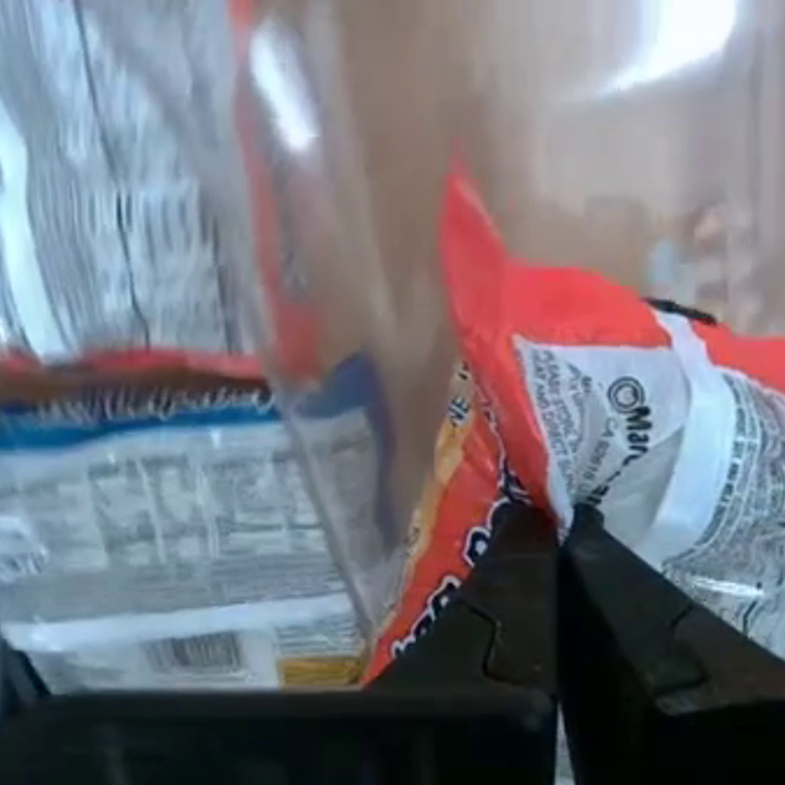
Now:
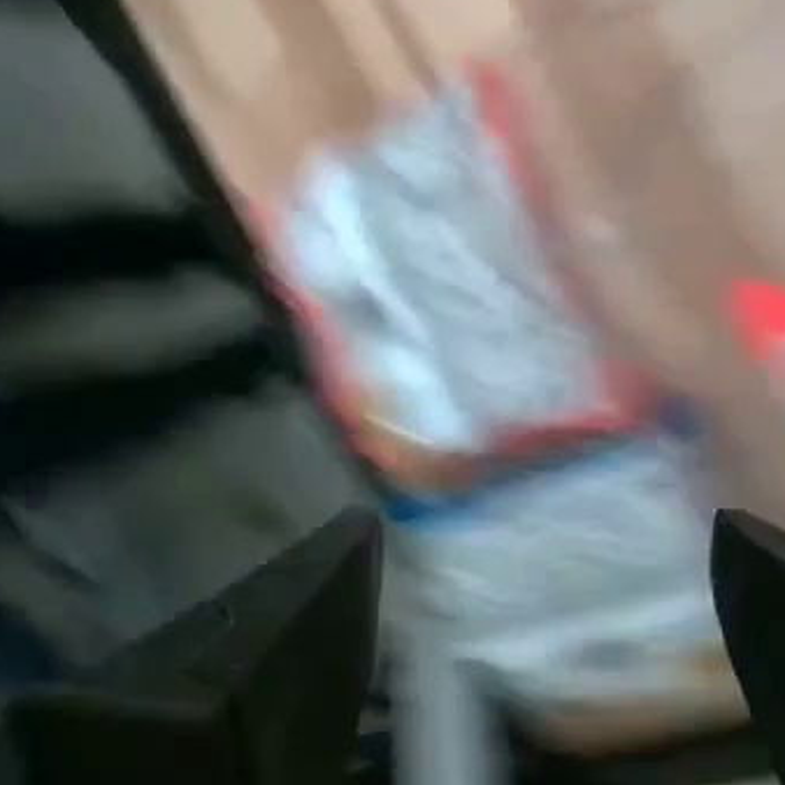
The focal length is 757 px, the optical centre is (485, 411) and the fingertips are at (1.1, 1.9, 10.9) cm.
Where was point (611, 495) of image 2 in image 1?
[240, 463]
